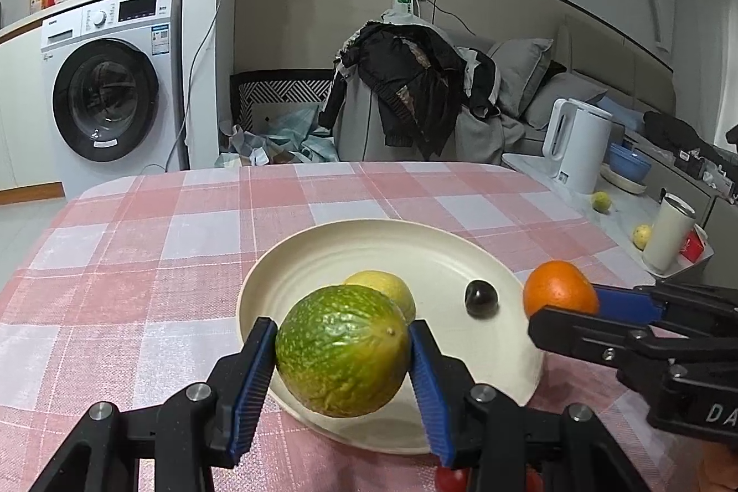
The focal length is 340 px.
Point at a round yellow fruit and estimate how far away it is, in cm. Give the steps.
Position in the image: (394, 287)
Endpoints: (358, 272), (415, 308)
Size in the image = √((415 - 358)² + (308 - 272)²) = 67 px
Physical size ≈ 3.8 cm
Distance from the camera = focal length × physical size / size in the image = 340 × 3.8 / 67 = 19.3 cm
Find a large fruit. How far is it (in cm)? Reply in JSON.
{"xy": [342, 342], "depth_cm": 9.4}
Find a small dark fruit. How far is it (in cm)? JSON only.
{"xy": [480, 300], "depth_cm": 21.9}
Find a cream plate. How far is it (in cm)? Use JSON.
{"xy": [437, 264], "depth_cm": 27.0}
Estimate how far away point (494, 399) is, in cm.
7.3
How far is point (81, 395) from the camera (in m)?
0.144
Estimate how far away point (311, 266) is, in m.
0.256
